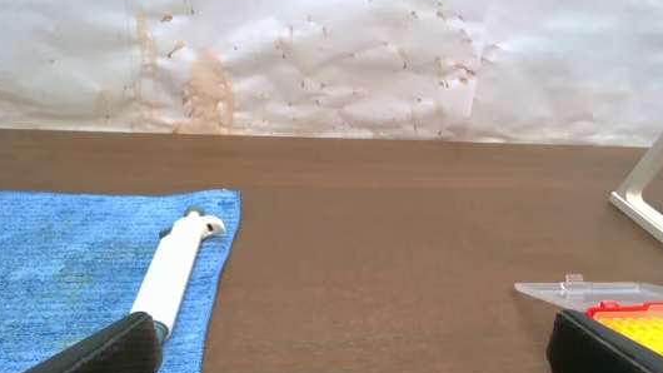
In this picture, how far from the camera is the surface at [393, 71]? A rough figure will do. About 59 cm.
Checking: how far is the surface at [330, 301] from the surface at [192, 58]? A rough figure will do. About 40 cm.
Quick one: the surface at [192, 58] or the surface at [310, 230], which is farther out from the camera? The surface at [192, 58].
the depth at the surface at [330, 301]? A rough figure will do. About 33 cm.
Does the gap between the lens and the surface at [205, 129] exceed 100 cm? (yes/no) No.
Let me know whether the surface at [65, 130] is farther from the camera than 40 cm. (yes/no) Yes.
